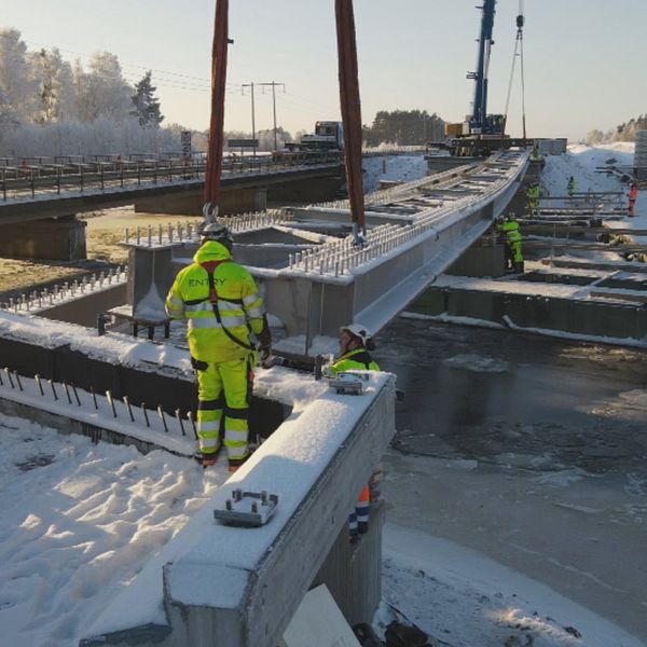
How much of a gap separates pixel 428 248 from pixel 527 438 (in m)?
3.55

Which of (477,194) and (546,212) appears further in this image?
(546,212)

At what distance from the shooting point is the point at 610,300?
56.4ft

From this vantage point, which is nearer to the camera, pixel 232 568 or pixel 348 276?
pixel 232 568

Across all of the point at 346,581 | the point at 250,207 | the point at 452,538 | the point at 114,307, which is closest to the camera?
the point at 346,581

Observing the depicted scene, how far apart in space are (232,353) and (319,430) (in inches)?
45.5

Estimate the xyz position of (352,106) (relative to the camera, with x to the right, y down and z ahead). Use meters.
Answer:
(0.36, -2.72, 9.19)

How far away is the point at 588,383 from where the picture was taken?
1400 centimetres

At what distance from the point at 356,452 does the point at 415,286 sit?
705cm

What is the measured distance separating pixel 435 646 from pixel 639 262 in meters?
19.4

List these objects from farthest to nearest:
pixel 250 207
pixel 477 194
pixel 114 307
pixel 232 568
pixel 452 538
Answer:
pixel 250 207 > pixel 477 194 > pixel 114 307 > pixel 452 538 > pixel 232 568

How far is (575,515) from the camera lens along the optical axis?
8.51 metres

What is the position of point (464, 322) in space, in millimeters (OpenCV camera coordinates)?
(3503, -13, 18297)

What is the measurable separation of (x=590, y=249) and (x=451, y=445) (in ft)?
44.0

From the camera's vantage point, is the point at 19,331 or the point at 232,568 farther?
the point at 19,331

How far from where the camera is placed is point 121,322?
978 cm

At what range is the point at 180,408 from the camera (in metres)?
5.76

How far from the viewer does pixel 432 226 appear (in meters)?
12.9

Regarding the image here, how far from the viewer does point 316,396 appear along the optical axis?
4781mm

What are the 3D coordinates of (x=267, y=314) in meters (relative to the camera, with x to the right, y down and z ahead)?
(-0.62, -0.10, 8.17)

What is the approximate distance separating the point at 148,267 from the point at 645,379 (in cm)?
996

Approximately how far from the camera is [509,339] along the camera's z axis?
1725cm

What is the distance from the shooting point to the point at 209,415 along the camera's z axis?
500cm
